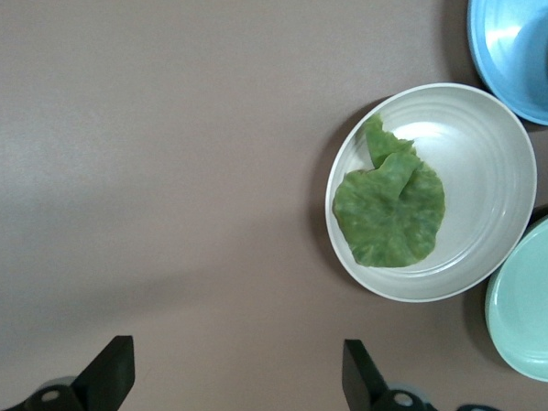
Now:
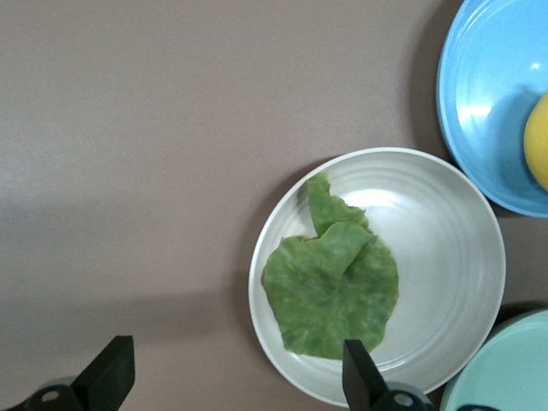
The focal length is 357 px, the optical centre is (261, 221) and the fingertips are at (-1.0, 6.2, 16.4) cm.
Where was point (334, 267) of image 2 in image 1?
[392, 191]
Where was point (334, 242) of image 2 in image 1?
[391, 170]
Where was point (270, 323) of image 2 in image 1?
[343, 243]
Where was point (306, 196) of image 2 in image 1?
[363, 135]
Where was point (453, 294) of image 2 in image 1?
[491, 203]
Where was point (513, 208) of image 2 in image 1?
[542, 121]
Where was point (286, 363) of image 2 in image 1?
[359, 273]
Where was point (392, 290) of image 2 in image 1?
[439, 205]
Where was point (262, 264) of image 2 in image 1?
[332, 196]
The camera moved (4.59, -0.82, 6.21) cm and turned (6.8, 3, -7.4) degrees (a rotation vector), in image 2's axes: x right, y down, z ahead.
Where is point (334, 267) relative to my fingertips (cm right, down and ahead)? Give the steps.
Match in image 1: (392, 191)
Lens distortion: small
Without the rotation = (392, 191) rotated by (-6.8, -3, 7.4) degrees = (371, 249)
Parallax in x = 371 - 334 = 37 px
Pixels from centre = 371 - 261 = 110 px
Depth = (focal length * move right - pixels from centre * move ahead) / parallax = (357 * 4.59 - 110 * 6.21) / 37 = (1638.63 - 683.1) / 37 = 955.53 / 37 = 25.8 cm
Right of the camera = (x - centre x) * depth / focal length = (334 - 261) * 25.8 / 357 = 5.3 cm
Down from the camera = (y - centre y) * depth / focal length = (267 - 221) * 25.8 / 357 = 3.3 cm
From the fingertips = (right, down, depth) - fingertips = (5.3, 3.3, 25.8) - (-1.0, 6.2, 16.4) = (6.3, -2.9, 9.4) cm
If I closed now, would that point be between the fingertips? no
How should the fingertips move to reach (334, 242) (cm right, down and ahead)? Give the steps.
Match in image 1: (391, 170)
Lens distortion: small
Without the rotation = (391, 170) rotated by (-6.8, -3, 7.4) degrees = (372, 229)
Parallax in x = 372 - 334 = 38 px
Pixels from centre = 372 - 261 = 111 px
Depth = (focal length * move right - pixels from centre * move ahead) / parallax = (357 * 4.59 - 111 * 6.21) / 38 = (1638.63 - 689.31) / 38 = 949.32 / 38 = 25.0 cm
Right of the camera = (x - centre x) * depth / focal length = (334 - 261) * 25.0 / 357 = 5.1 cm
Down from the camera = (y - centre y) * depth / focal length = (242 - 221) * 25.0 / 357 = 1.5 cm
From the fingertips = (right, down, depth) - fingertips = (5.1, 1.5, 25.0) - (-1.0, 6.2, 16.4) = (6.1, -4.7, 8.6) cm
If I closed now, would that point be between the fingertips? no
